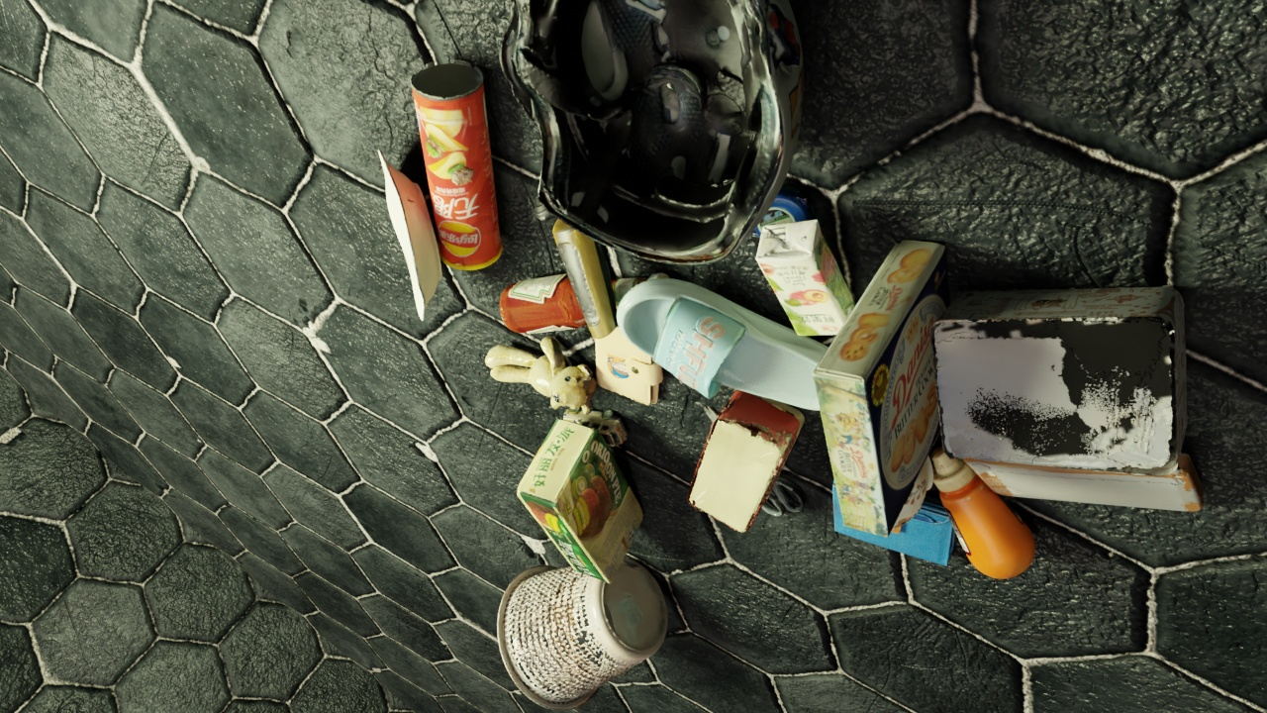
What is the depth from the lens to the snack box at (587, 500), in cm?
118.4
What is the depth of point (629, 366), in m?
1.040
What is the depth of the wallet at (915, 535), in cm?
100.5
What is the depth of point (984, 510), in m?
0.880
